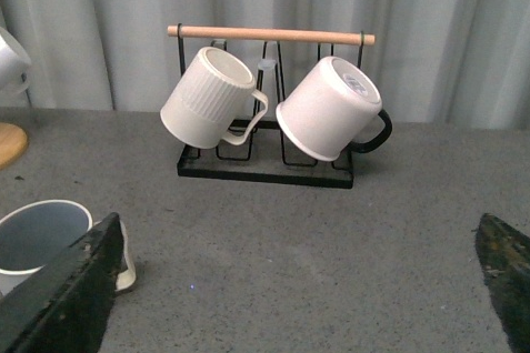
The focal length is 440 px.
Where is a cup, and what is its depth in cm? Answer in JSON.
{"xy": [217, 83], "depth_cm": 48.2}
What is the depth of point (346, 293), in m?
0.418
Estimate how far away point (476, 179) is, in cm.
57.1
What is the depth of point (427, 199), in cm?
53.6
